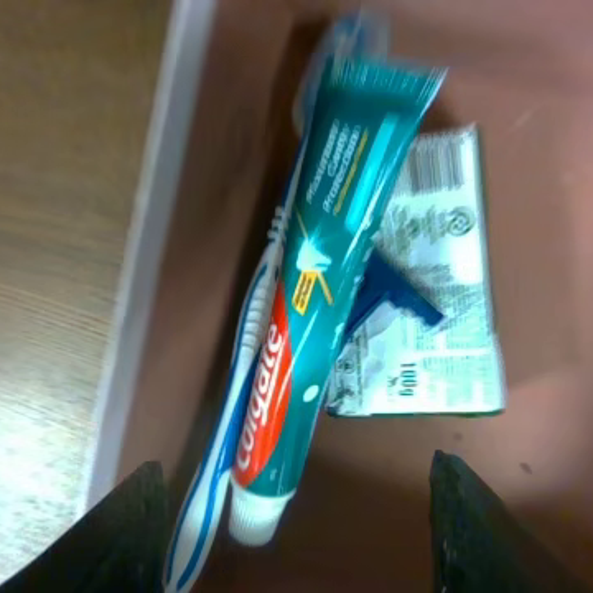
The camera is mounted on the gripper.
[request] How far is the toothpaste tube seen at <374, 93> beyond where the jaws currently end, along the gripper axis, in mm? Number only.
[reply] 63
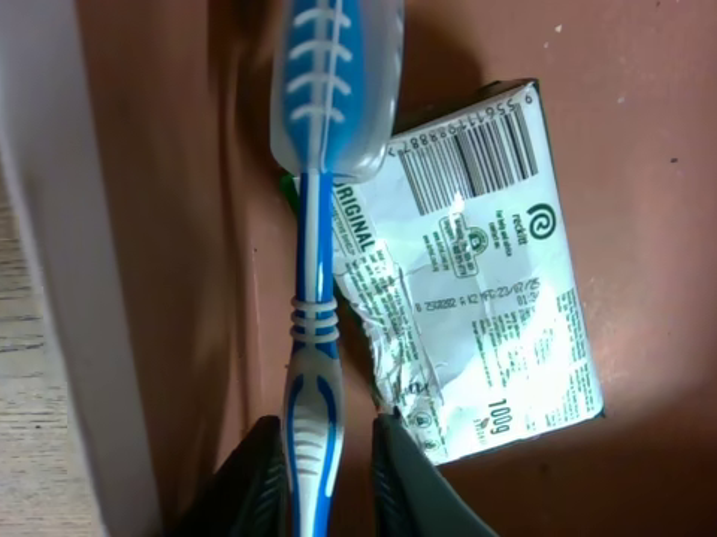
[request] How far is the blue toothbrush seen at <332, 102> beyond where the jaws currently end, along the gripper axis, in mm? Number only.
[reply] 20
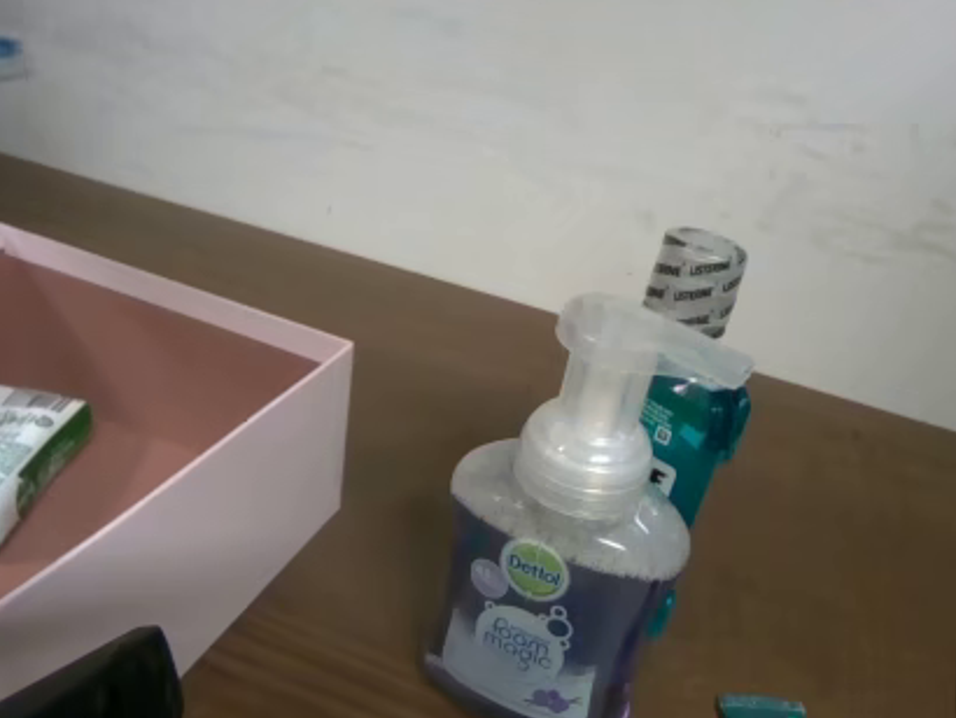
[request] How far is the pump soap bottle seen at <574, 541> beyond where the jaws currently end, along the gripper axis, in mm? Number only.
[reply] 124
